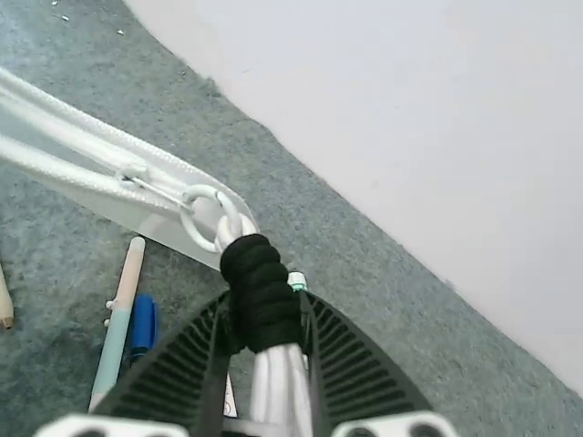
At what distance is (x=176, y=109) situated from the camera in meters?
0.492

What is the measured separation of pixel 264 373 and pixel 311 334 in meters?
0.016

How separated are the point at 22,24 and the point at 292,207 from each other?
1.304 feet

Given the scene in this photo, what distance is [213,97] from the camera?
540 mm

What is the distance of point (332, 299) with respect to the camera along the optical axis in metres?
0.380

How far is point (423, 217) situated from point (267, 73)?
0.834ft

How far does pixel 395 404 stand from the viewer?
0.083 meters

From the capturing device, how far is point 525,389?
40.7cm

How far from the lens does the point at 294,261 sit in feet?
1.288

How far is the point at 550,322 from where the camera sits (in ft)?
1.427

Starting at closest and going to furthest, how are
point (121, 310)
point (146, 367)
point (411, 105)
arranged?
point (146, 367) → point (121, 310) → point (411, 105)

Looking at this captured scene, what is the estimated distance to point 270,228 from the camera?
0.410 m

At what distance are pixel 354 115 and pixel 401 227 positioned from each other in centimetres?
14.2

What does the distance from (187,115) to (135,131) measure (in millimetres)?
75

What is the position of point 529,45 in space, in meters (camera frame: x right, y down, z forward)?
(0.198, -0.150, 0.355)

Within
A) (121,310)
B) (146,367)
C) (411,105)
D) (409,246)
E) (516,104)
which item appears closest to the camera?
(146,367)

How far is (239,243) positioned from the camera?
135 mm

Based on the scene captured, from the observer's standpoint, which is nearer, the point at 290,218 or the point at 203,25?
the point at 290,218

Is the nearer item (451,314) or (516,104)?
(516,104)

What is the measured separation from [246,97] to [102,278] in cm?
31.5

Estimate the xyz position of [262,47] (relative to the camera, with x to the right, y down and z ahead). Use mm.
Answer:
(-45, -206, 493)

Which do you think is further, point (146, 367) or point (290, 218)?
point (290, 218)

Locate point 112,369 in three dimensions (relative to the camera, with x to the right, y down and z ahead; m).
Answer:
(-0.116, 0.093, 0.255)
